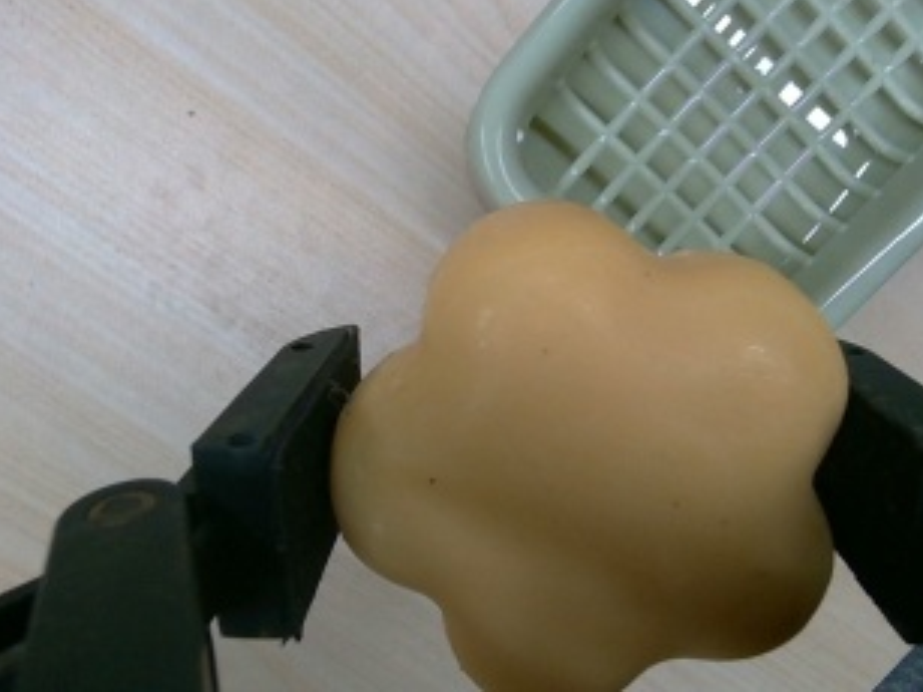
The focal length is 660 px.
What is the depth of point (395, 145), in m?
0.154
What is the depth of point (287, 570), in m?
0.070
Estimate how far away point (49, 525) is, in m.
0.171
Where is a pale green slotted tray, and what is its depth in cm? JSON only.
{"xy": [804, 106], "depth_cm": 14.6}
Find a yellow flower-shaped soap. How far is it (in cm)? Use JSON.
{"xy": [593, 449], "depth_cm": 7.0}
